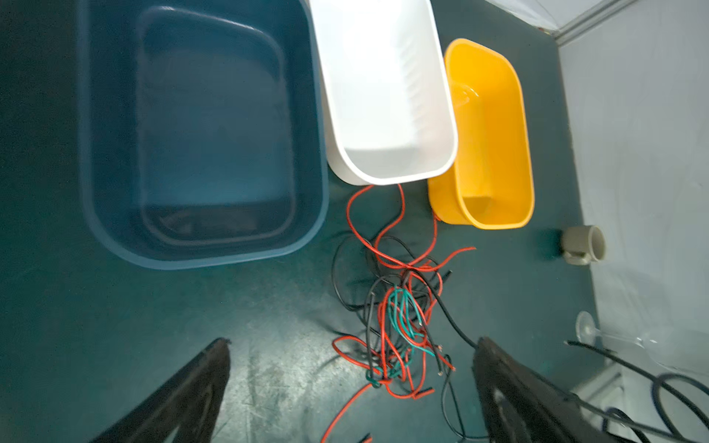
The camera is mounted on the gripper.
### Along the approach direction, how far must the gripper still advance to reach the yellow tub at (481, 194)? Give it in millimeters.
about 321 millimeters

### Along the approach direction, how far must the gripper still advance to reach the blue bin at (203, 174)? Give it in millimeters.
about 168 millimeters

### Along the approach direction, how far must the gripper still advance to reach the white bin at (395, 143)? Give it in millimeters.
about 284 millimeters

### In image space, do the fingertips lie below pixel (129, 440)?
no

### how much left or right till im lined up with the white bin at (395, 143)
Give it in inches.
2.7 inches right

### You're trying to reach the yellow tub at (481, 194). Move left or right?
right

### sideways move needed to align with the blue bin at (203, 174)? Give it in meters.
0.136 meters left

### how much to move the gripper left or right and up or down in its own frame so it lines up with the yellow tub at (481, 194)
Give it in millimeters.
227 millimeters right and 72 millimeters down

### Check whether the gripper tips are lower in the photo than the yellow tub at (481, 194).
yes

